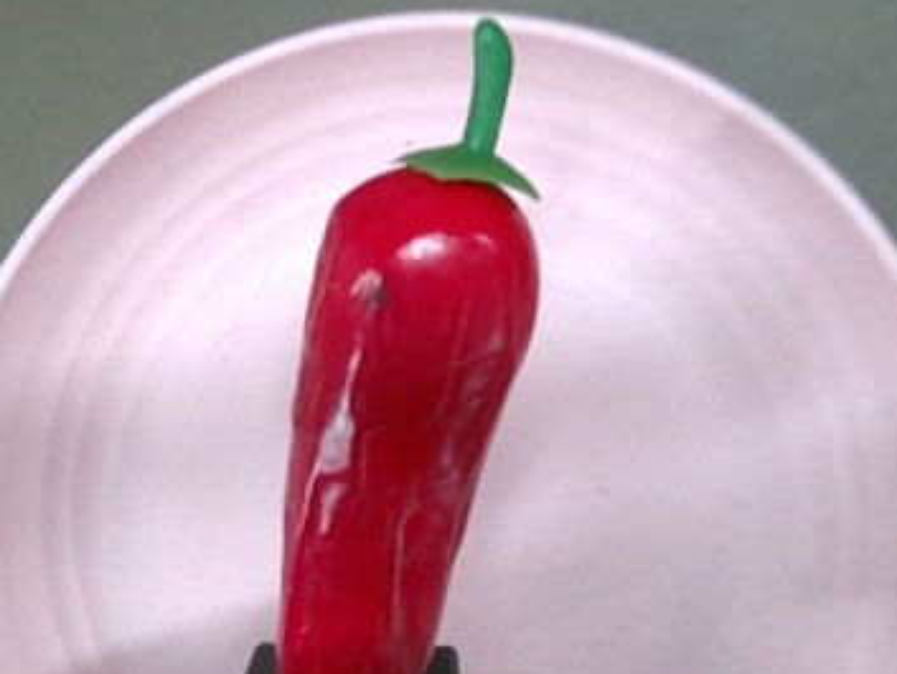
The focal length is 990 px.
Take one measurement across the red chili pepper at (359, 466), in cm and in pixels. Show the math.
Actual size ≈ 2.5 cm
Edges: (292, 453), (474, 489)
Size in the image = √((474 − 292)² + (489 − 453)²) = 186 px
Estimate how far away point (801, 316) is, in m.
0.191
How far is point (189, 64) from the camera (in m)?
0.210
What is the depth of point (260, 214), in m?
0.199
